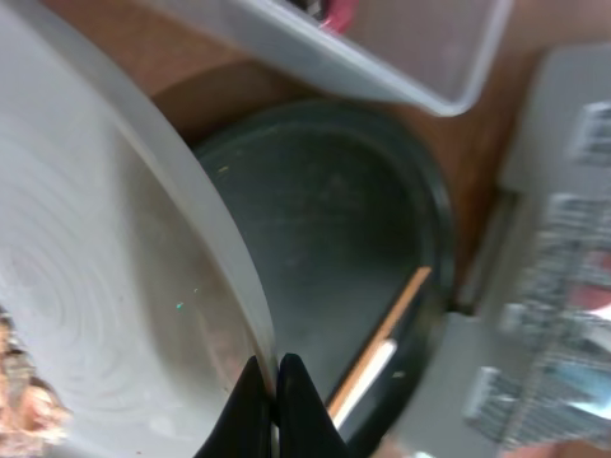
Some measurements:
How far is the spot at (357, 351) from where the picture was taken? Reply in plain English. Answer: Around 0.385 meters.
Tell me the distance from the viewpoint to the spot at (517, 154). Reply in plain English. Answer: Roughly 0.462 meters.
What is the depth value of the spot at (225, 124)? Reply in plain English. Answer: Around 0.248 meters.
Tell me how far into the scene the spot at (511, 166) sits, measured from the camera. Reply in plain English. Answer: That's 0.464 meters.
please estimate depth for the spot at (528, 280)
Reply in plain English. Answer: The camera is 0.429 meters from the spot at (528, 280).
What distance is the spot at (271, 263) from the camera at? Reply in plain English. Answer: 0.295 meters.
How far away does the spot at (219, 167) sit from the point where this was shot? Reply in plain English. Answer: It's about 0.249 meters away.
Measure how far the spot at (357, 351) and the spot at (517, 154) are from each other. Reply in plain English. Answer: roughly 0.277 meters
